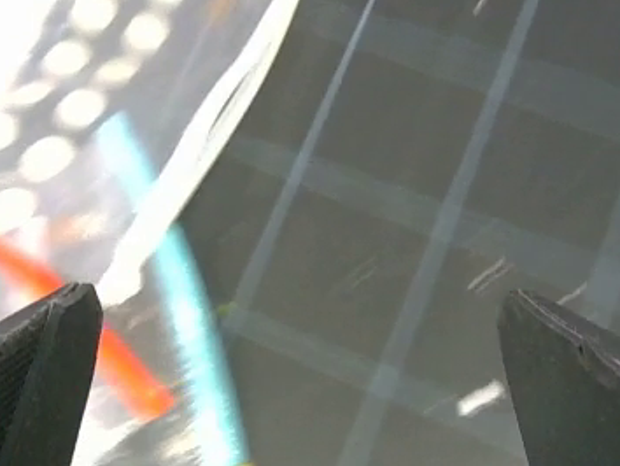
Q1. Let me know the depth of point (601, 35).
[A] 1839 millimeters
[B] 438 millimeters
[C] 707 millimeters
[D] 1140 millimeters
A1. B

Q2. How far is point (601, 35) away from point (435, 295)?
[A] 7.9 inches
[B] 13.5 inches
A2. A

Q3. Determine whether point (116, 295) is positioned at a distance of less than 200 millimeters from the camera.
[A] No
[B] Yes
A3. A

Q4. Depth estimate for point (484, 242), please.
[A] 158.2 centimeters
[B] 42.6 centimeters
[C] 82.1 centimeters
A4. B

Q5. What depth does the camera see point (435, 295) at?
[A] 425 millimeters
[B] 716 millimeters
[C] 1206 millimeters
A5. A

